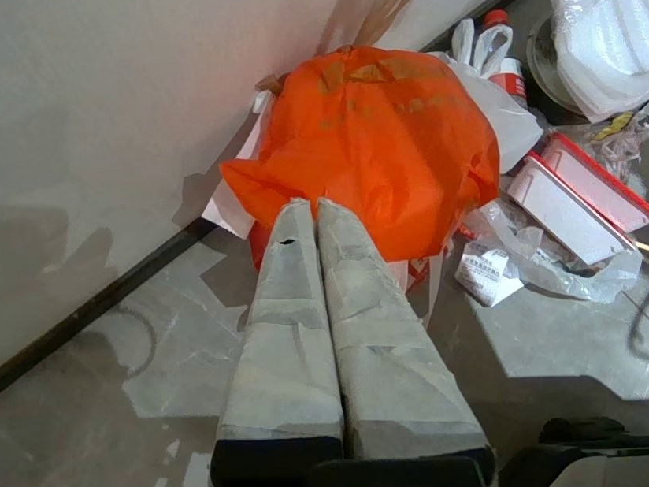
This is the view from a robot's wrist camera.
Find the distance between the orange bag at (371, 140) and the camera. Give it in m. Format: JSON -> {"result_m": 0.426}
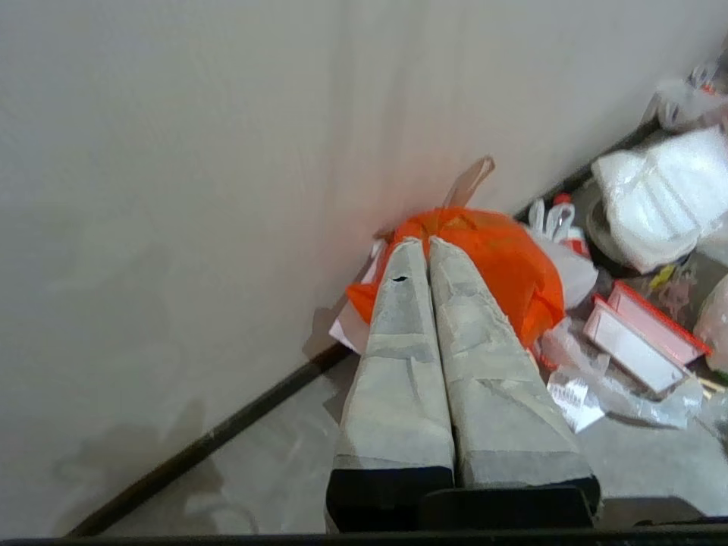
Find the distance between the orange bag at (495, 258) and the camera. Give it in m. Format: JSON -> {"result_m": 0.537}
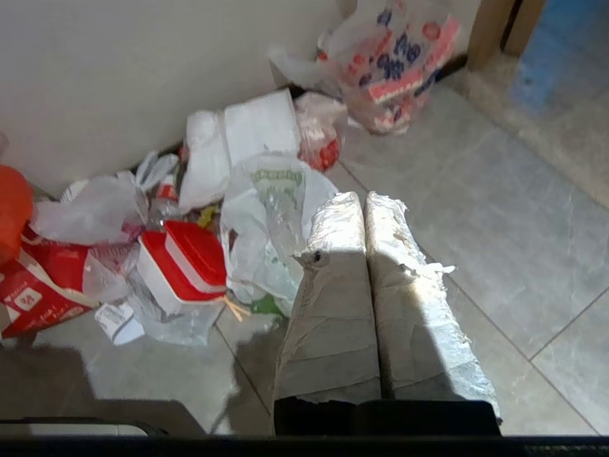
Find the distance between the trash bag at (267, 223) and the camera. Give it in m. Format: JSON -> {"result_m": 0.591}
